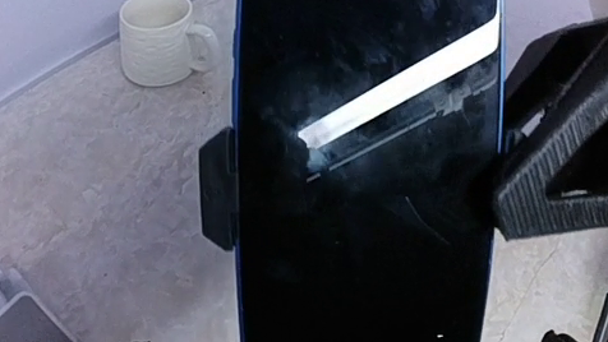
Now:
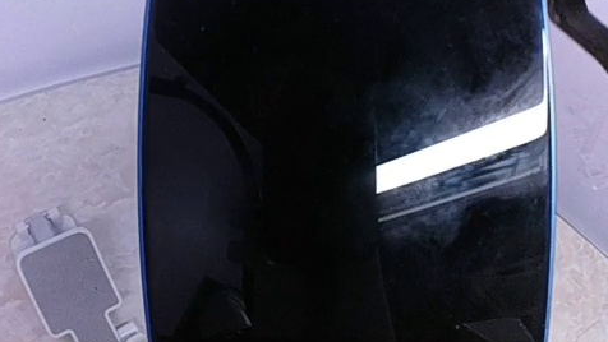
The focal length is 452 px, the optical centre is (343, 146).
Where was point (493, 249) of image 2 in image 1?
moved
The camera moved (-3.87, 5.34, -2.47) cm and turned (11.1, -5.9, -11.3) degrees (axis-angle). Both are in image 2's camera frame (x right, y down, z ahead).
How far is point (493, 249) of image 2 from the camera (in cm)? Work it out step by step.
Match in image 1: it moved, so can't triangulate
Depth by eye ≈ 7.0 cm
